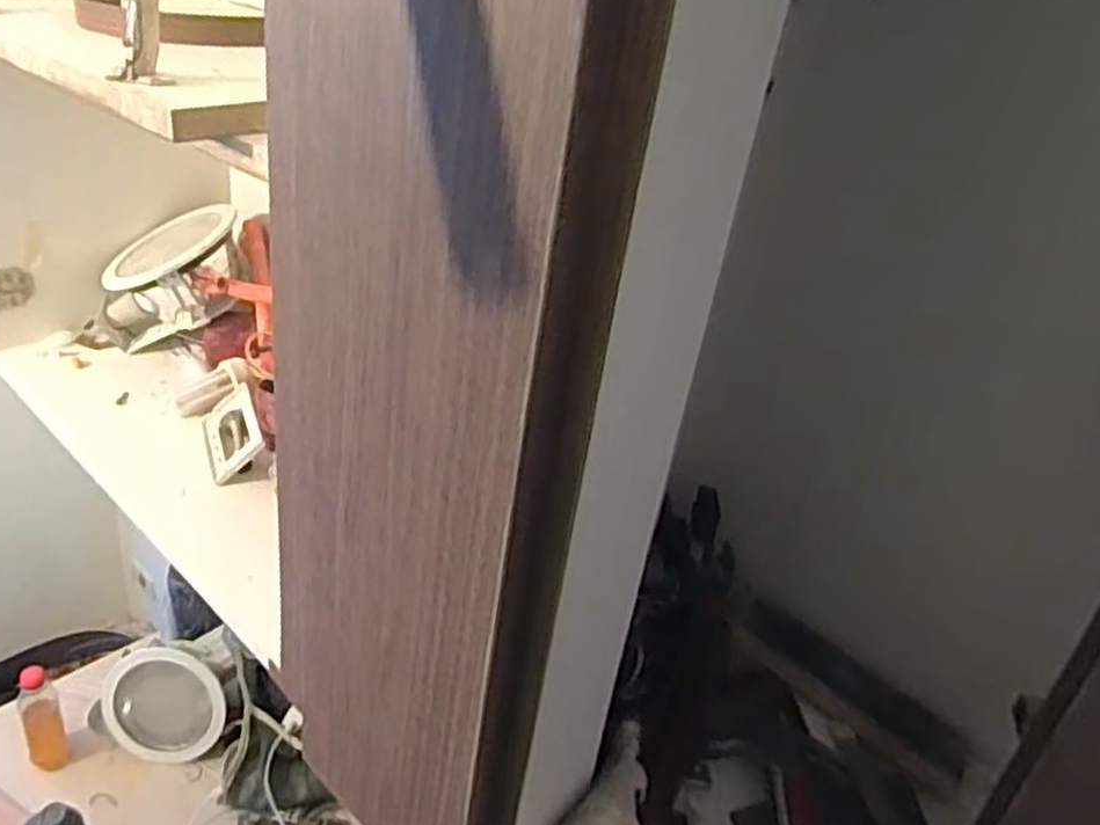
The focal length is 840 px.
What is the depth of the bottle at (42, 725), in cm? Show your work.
Edges: (28, 665), (54, 772)
Physical size ≈ 16.1 cm
Apparent size = sqrt((54 - 28)^2 + (772 - 665)^2) = 110 px
Depth = focal length * physical size / apparent size = 840 * 16.1 / 110 = 122.9 cm
